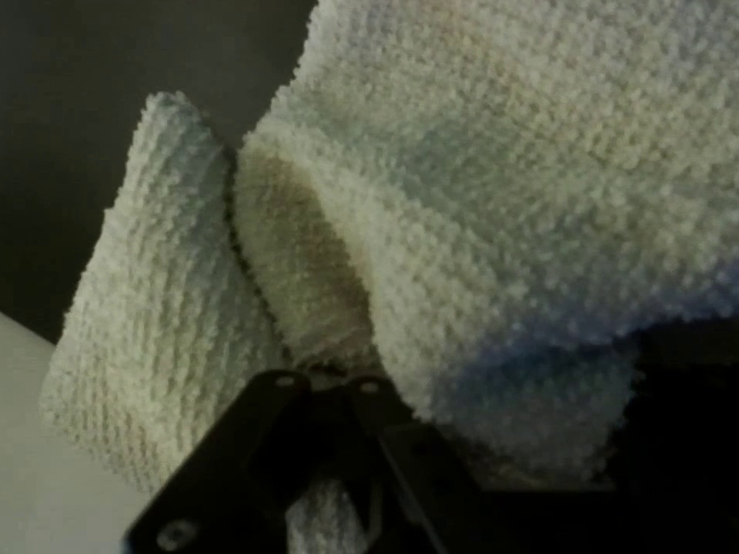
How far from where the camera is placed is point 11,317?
28.5 centimetres

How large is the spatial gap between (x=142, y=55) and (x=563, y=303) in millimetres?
169

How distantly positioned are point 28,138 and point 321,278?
17.4 centimetres

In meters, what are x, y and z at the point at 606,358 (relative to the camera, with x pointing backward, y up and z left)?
(-0.120, -0.017, -0.050)

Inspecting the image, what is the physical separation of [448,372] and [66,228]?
0.202m

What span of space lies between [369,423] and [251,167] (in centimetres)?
7.4

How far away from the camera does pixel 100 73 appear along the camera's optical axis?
209 mm

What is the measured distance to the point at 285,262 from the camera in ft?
0.474

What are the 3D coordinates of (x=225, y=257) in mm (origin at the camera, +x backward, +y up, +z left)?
(-142, 5, 36)

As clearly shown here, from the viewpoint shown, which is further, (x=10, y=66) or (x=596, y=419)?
(x=10, y=66)

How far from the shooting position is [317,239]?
0.469 feet

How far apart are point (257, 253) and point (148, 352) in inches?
1.42

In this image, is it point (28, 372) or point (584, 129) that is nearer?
point (584, 129)

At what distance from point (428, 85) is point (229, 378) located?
0.087 meters

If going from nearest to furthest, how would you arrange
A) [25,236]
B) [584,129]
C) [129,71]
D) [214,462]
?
[214,462] → [584,129] → [129,71] → [25,236]

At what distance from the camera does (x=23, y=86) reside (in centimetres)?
23.0

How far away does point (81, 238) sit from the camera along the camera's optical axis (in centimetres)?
24.3

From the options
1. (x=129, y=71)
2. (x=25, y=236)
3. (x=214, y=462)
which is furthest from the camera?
(x=25, y=236)

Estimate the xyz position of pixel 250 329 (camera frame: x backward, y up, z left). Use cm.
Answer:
(-13.9, -1.3, 2.9)

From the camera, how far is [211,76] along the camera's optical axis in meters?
0.188

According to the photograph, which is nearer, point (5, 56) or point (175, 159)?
point (175, 159)

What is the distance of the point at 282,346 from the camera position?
0.142 meters

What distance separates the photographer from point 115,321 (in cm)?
14.3
